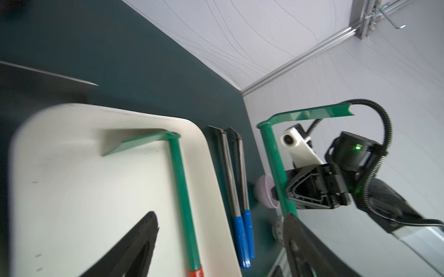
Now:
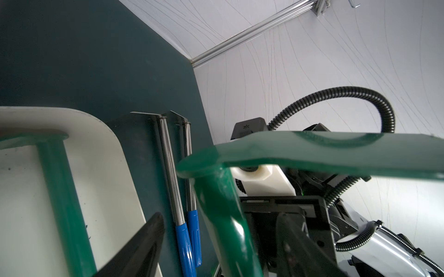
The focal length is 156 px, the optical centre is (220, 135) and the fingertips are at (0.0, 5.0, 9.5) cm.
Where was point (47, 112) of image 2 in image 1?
[172, 120]
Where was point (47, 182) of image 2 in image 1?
[172, 162]
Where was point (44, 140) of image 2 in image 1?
[172, 137]
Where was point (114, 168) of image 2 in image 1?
[203, 160]
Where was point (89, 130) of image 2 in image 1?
[191, 134]
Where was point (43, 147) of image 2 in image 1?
[171, 141]
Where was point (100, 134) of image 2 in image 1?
[196, 136]
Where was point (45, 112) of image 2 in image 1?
[171, 119]
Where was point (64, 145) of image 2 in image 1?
[179, 142]
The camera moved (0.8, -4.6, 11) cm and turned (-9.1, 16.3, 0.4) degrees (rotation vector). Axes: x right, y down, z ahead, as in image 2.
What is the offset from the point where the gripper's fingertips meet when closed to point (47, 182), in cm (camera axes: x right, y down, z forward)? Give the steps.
Same point in image 1: (172, 162)
Lens distortion: small
With the camera's turn undone = (172, 162) rotated by (9.1, -16.3, -0.4) degrees = (119, 139)
Disparity in x = 119 - 47 = 72 px
Pixels from centre = 119 - 220 = -101 px
Depth = (focal length · move right - pixels from centre · move ahead) / disparity = (156 · 0.8 - (-101) · 11) / 72 = (124.8 - (-1111)) / 72 = 1235.8 / 72 = 17.2 cm
Right of the camera ≈ -19.2 cm
Down from the camera ≈ 4.9 cm
Offset = (right, down, depth) - fingertips = (-19.2, 4.9, 17.2) - (0.0, 5.0, 9.5) = (-19.2, -0.1, 7.7) cm
Would closing now pinch that exact spot? no
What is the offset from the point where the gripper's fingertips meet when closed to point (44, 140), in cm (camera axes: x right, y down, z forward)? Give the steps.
Same point in image 1: (172, 137)
Lens distortion: small
With the camera's turn undone = (172, 137) rotated by (9.1, -16.3, -0.4) degrees = (116, 111)
Disparity in x = 116 - 44 = 72 px
Pixels from centre = 116 - 220 = -104 px
Depth = (focal length · move right - pixels from centre · move ahead) / disparity = (156 · 0.8 - (-104) · 11) / 72 = (124.8 - (-1144)) / 72 = 1268.8 / 72 = 17.6 cm
Right of the camera ≈ -20.0 cm
Down from the camera ≈ 0.5 cm
Offset = (right, down, depth) - fingertips = (-20.0, 0.5, 17.6) - (0.0, 5.0, 9.5) = (-20.0, -4.5, 8.1) cm
Would closing now pinch that exact spot? no
